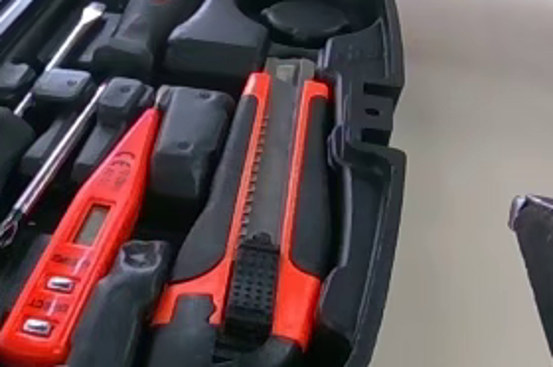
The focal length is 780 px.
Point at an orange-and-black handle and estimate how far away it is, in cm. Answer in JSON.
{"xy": [236, 314], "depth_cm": 18.0}
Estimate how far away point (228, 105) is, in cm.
25.2
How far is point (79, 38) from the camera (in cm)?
29.2
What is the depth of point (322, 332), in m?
0.18
